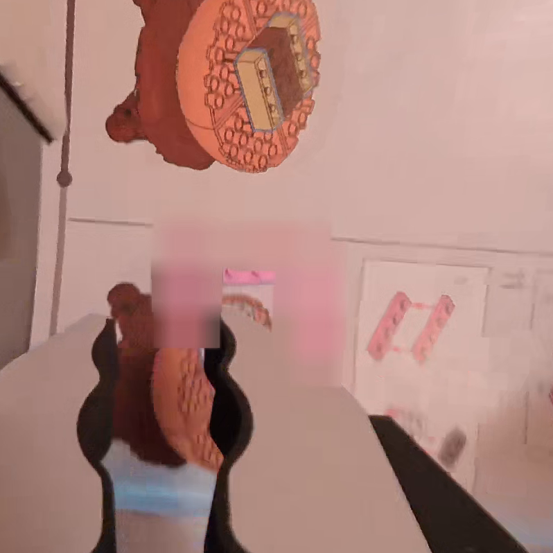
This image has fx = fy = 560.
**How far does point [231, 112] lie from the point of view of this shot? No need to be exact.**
Estimated at 18 cm.

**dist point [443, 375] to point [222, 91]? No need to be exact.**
Close to 11 cm.

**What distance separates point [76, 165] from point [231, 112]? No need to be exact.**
About 5 cm.

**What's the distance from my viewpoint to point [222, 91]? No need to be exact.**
I'd say 18 cm.

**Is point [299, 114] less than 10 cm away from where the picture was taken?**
no

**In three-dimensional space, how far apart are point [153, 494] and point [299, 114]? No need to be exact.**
Just about 13 cm.

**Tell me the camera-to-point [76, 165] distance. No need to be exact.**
Somewhere near 18 cm.

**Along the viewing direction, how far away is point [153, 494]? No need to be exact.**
Roughly 17 cm from the viewpoint.

